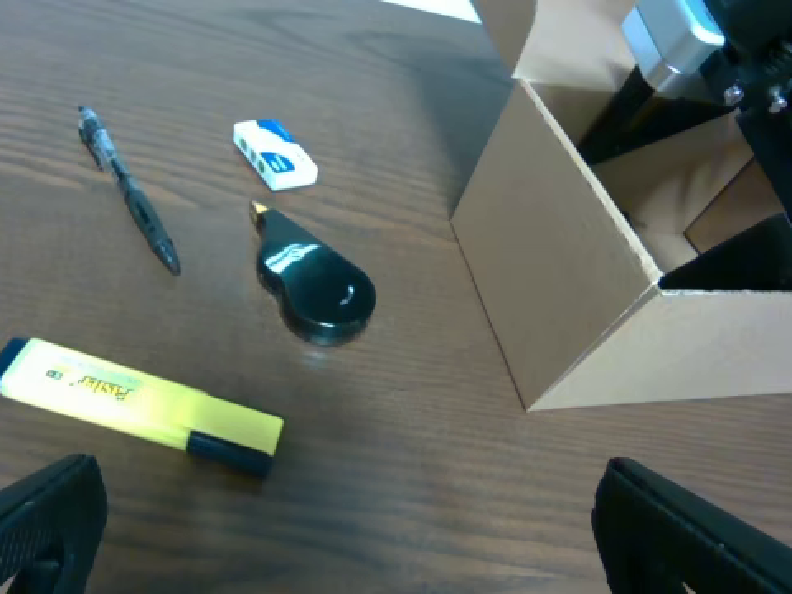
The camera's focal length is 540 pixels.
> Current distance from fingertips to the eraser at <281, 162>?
250 mm
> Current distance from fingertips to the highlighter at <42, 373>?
162 mm
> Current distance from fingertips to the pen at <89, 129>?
291 mm
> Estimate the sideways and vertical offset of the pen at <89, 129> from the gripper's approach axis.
149 mm to the left, then 24 mm up
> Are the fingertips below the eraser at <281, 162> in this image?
yes
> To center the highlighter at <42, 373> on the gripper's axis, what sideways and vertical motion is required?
117 mm to the left, then 45 mm down
